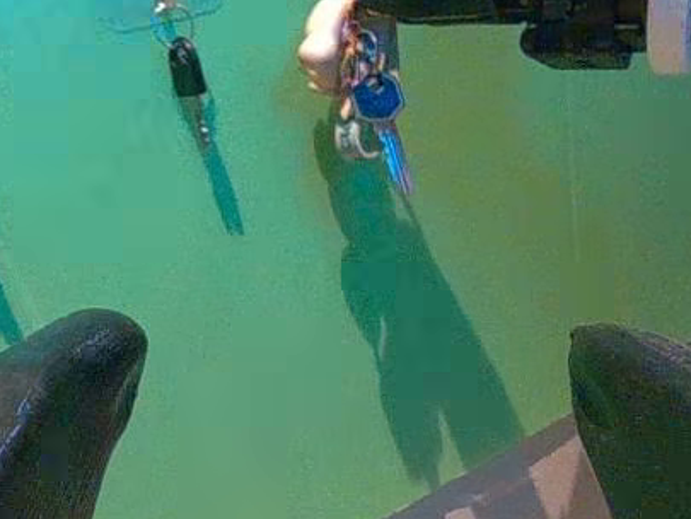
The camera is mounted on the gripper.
- distance from camera to the blue key, in centimeters?
= 28.1
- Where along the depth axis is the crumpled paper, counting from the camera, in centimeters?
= Can't see any crumpled paper.
